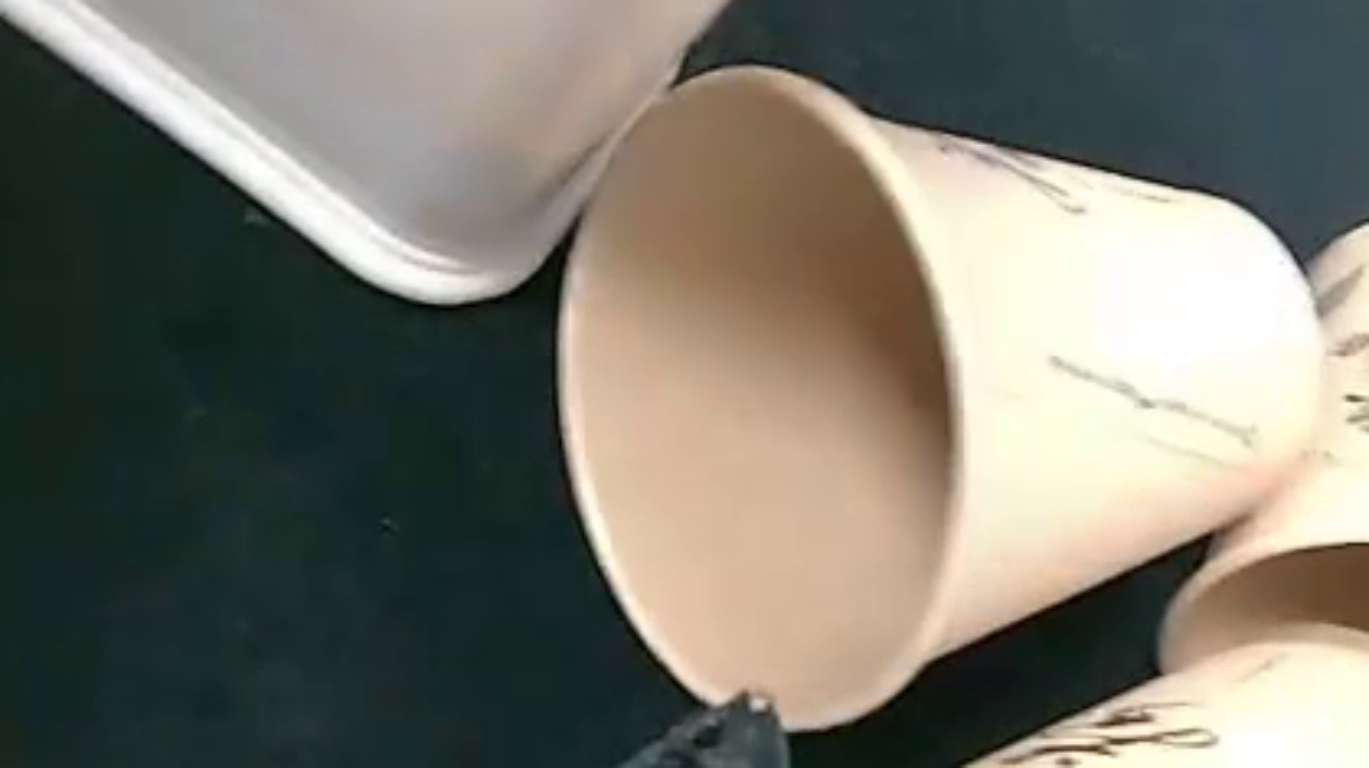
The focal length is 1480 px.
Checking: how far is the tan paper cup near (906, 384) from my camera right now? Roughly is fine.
approx. 22 centimeters

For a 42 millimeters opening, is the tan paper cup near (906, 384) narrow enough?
no

